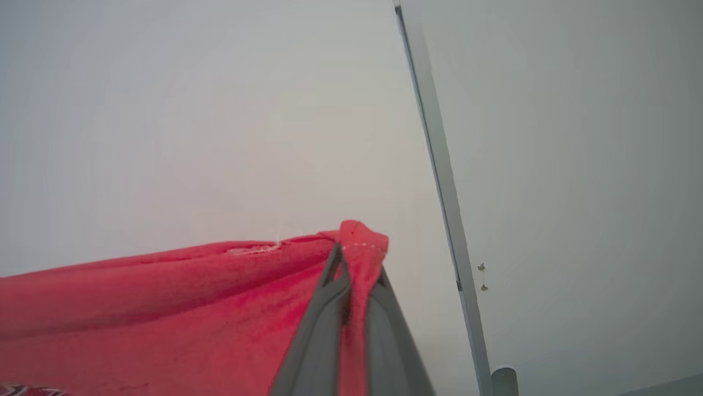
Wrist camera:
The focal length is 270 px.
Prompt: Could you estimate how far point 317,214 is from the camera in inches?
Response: Roughly 13.6 inches

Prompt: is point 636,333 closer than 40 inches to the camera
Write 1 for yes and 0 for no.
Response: 1

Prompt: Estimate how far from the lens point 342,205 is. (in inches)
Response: Roughly 14.2 inches

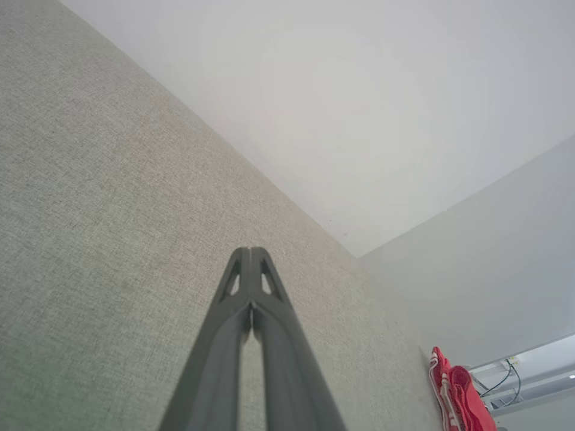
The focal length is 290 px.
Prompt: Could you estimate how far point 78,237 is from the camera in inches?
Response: Roughly 6.6 inches

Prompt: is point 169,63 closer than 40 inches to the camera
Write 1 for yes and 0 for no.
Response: 1

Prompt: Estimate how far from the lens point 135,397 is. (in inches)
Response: Roughly 6.0 inches

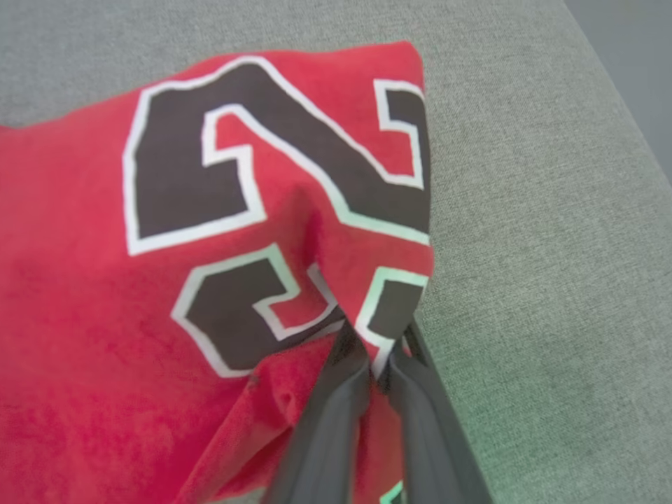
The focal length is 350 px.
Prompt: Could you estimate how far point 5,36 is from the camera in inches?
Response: Roughly 7.4 inches

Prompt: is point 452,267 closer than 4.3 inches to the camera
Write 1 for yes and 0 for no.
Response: 0

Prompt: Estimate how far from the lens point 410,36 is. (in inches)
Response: Roughly 6.7 inches

